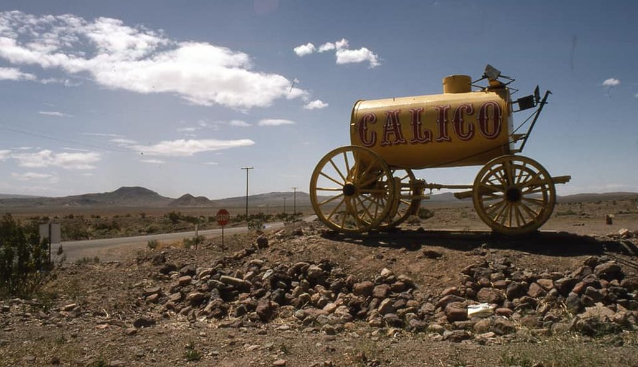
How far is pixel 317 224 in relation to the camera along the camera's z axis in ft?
51.0

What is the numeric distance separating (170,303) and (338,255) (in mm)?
3563

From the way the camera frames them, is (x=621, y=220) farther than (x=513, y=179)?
Yes

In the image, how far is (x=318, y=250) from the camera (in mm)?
11305

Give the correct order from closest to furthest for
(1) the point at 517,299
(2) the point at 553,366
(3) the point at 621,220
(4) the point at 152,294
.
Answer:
(2) the point at 553,366 → (1) the point at 517,299 → (4) the point at 152,294 → (3) the point at 621,220

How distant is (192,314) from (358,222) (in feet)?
17.0

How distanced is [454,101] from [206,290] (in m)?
6.96

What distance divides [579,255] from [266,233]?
25.3 ft

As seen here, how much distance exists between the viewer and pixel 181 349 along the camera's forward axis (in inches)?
253

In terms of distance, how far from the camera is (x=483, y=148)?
11758mm

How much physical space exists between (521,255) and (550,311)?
2462 millimetres

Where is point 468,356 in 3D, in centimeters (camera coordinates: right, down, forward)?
(171, 197, 577)

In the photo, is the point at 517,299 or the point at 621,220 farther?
the point at 621,220

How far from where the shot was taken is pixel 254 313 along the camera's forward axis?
27.2 feet

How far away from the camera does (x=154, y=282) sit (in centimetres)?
1095

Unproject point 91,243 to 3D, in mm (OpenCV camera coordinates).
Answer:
(-11675, 3107, 26031)

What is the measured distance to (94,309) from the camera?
895 centimetres

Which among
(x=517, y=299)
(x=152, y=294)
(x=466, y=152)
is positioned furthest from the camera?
(x=466, y=152)

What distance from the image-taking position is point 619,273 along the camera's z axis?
8.68 meters

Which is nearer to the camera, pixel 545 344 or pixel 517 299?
pixel 545 344

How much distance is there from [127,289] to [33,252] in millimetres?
2407

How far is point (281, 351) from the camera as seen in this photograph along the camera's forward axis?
617 cm

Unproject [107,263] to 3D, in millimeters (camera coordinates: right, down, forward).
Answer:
(-6247, 2374, 14953)
